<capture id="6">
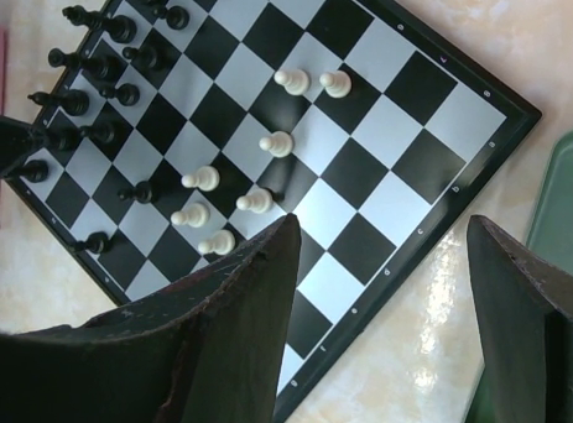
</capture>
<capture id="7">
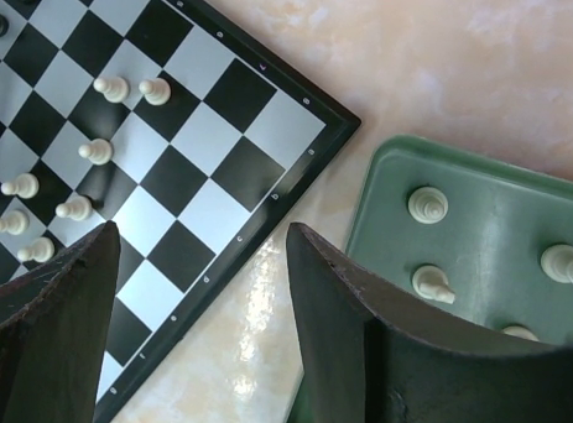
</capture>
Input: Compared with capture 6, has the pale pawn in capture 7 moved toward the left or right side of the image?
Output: left
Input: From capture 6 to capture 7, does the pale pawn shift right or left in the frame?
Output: left
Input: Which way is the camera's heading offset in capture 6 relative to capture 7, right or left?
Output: left
